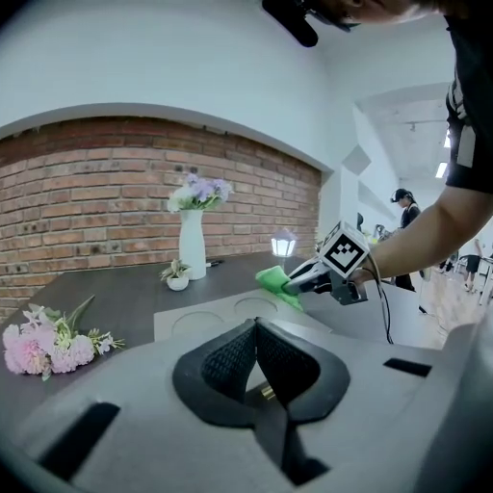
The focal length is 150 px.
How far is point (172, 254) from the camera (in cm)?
64.8
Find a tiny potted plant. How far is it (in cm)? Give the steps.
Position in the image: (175, 276)
Edge pixels: (168, 285), (187, 265)
Size in the image = √((187 − 168)² + (285 − 265)²) = 28 px
Physical size ≈ 7.8 cm
Distance = focal length × physical size / size in the image = 150 × 7.8 / 28 = 41.8 cm
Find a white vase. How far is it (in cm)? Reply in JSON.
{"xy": [191, 235], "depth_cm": 46.2}
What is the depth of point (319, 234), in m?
1.24
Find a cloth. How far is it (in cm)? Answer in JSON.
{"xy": [274, 277], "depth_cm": 33.1}
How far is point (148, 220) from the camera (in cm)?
56.5
